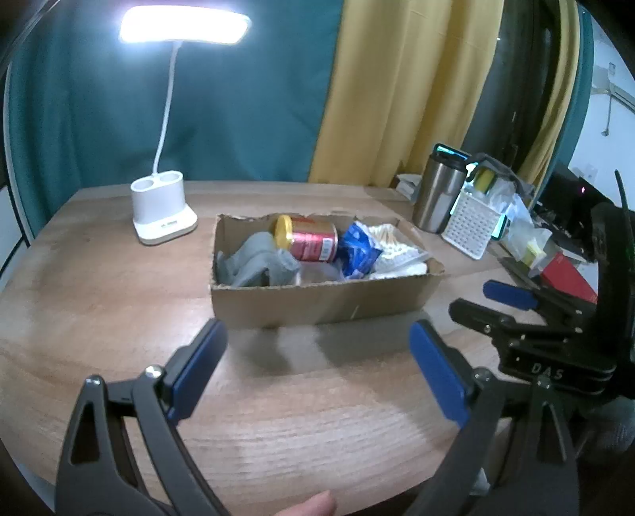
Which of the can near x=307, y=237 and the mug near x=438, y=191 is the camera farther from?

mug

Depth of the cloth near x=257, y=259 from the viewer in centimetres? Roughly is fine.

24

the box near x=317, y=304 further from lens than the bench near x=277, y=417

Yes.

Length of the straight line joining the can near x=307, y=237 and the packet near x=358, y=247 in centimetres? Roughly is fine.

6

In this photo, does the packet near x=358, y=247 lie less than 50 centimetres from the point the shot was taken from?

Yes.

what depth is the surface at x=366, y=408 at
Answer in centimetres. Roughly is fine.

19

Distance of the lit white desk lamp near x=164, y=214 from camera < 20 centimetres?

No.

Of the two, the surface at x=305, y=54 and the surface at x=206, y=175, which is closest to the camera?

surface at x=305, y=54

